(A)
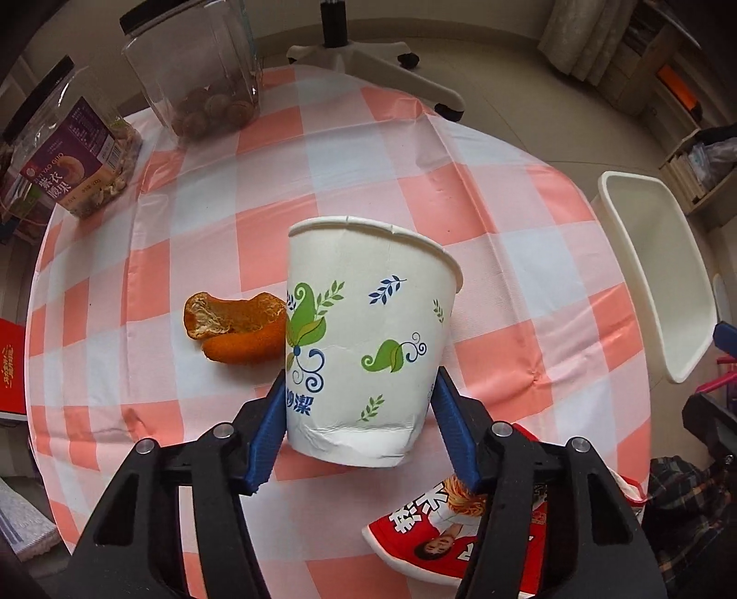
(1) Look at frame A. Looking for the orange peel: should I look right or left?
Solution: left
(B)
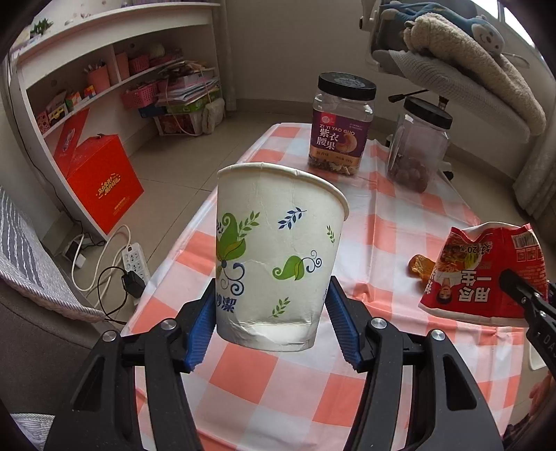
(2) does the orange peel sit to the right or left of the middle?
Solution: right
